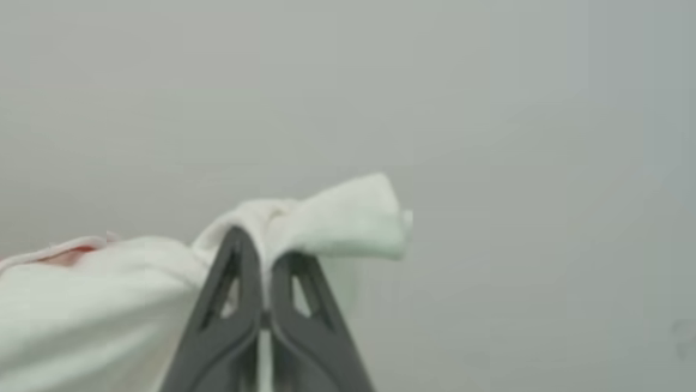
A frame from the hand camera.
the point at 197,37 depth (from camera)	15.7 inches
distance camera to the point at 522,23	16.2 inches
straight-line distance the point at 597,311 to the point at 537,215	4.4 inches
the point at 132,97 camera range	16.4 inches
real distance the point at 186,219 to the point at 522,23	11.2 inches
